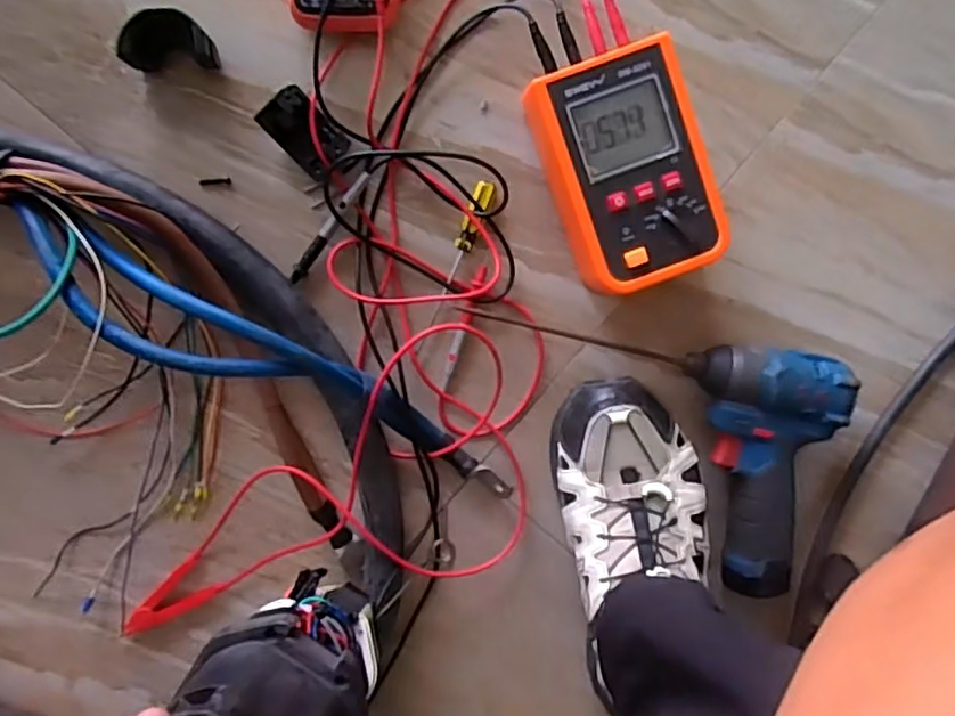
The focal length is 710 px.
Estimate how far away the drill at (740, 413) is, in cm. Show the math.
Edge pixels: (482, 317), (841, 361)
Real size: about 27.2 cm
Apparent size = sqrt((841 - 482)^2 + (361 - 317)^2) = 362 px
Depth = focal length * real size / apparent size = 710 * 27.2 / 362 = 53.3 cm
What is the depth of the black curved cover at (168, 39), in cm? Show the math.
Edge pixels: (115, 52), (216, 47)
Real size: about 7.0 cm
Apparent size = sqrt((216 - 115)^2 + (52 - 47)^2) = 101 px
Depth = focal length * real size / apparent size = 710 * 7.0 / 101 = 49.2 cm
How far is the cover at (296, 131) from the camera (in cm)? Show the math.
Edge pixels: (271, 98), (333, 162)
Real size: about 6.3 cm
Apparent size = sqrt((333 - 271)^2 + (162 - 98)^2) = 89 px
Depth = focal length * real size / apparent size = 710 * 6.3 / 89 = 50.3 cm
